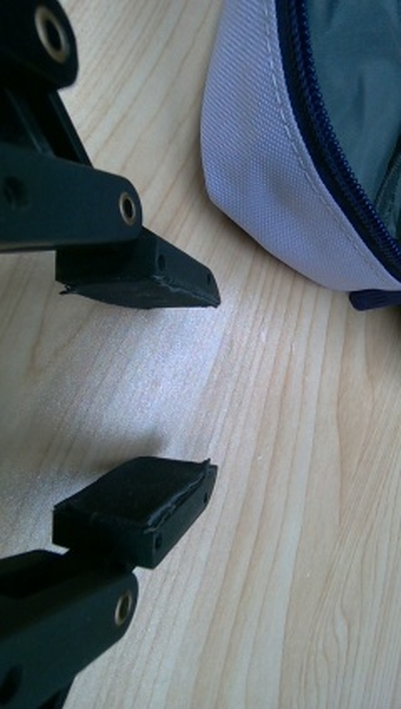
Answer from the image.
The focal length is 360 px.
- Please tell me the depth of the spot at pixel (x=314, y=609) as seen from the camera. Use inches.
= 5.7
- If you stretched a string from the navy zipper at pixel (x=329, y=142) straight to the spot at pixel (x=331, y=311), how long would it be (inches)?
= 3.2
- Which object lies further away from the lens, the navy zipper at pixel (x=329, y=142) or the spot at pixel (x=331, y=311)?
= spot at pixel (x=331, y=311)
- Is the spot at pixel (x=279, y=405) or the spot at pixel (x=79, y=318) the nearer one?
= spot at pixel (x=79, y=318)
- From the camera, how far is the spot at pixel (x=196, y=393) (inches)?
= 4.7
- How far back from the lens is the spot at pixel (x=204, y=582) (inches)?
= 4.7
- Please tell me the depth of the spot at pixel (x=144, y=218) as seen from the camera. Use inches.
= 4.3
